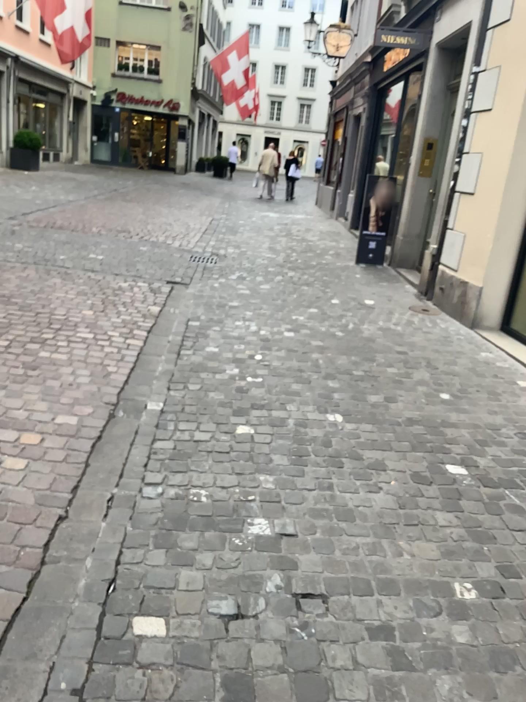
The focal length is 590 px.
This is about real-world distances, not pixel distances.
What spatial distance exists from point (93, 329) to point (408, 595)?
2.99m

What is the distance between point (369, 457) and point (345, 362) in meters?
1.41

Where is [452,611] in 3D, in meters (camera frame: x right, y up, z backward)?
(0.62, -0.88, -1.93)

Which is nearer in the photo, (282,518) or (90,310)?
(282,518)

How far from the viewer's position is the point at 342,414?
339 cm

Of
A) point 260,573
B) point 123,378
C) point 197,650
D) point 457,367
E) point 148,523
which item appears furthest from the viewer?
point 457,367

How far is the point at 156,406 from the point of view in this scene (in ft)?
10.7

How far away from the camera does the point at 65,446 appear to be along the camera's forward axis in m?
2.71

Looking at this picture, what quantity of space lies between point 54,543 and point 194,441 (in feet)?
3.12

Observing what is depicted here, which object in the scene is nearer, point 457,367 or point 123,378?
point 123,378

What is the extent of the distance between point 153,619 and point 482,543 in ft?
4.29

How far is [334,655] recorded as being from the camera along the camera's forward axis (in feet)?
5.58

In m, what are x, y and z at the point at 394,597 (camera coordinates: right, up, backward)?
(0.44, -0.85, -1.97)

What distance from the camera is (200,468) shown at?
267 cm

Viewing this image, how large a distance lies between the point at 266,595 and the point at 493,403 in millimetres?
2435

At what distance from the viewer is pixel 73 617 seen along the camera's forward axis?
1.76 meters

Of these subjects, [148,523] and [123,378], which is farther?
[123,378]

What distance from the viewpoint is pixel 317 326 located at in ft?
16.1

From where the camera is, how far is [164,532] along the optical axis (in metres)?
2.19

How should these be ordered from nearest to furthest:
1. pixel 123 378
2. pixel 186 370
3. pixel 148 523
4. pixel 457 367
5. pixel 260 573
pixel 260 573, pixel 148 523, pixel 123 378, pixel 186 370, pixel 457 367

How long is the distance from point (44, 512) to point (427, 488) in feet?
5.38

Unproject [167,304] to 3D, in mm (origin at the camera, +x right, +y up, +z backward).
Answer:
(-795, 326, -4930)

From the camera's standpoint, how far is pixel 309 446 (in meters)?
2.97
